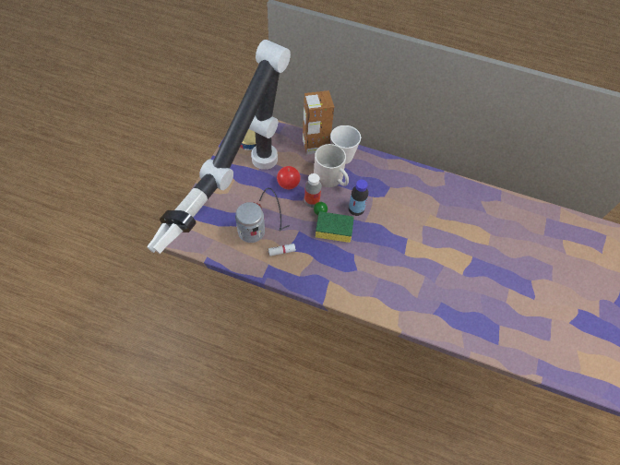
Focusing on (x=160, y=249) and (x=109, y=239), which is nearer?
(x=160, y=249)

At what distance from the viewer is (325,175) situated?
1312 millimetres

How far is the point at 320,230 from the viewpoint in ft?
4.052

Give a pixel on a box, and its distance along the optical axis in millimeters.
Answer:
(317,120), 1298 millimeters

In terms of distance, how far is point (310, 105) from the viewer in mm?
1264

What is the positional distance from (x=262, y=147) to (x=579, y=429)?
1.580 meters

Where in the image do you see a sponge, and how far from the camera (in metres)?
(334,227), 1.241 metres

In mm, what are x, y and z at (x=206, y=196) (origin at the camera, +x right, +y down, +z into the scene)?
(-256, -90, 1147)

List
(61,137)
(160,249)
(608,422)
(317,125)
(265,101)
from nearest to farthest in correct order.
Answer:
(160,249)
(265,101)
(317,125)
(608,422)
(61,137)

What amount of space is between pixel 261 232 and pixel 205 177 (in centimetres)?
20.1

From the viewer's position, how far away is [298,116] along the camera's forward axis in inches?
71.40

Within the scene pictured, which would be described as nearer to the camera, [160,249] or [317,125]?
[160,249]

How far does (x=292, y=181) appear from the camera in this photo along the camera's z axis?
1.302m

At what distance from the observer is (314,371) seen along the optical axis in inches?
71.73

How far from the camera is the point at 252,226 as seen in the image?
3.879ft

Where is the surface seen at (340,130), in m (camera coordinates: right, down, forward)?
(0.091, -0.302, 1.375)

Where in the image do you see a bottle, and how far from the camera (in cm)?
[358,197], 123.7 cm

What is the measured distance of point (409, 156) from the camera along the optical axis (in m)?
1.776

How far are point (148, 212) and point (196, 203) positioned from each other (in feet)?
3.752

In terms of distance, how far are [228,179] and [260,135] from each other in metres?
0.171

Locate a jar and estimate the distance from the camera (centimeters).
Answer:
(250,222), 116.9 centimeters
